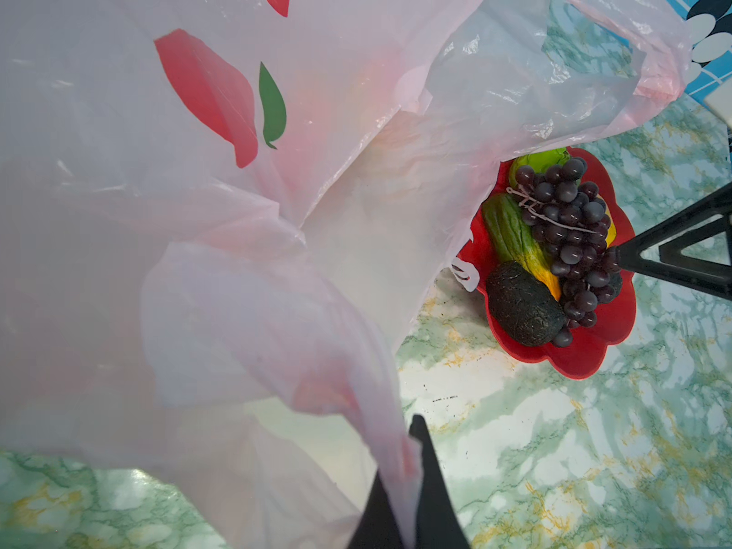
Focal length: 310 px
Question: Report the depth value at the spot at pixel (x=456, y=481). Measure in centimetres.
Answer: Maybe 29.0 cm.

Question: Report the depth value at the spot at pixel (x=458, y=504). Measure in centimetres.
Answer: Maybe 28.8 cm.

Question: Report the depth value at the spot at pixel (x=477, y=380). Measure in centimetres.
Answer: Maybe 30.8 cm.

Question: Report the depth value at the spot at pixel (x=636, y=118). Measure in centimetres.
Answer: Maybe 18.7 cm.

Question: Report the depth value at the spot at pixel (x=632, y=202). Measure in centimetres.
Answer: Maybe 41.2 cm.

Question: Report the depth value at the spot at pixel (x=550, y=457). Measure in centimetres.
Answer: Maybe 32.0 cm.

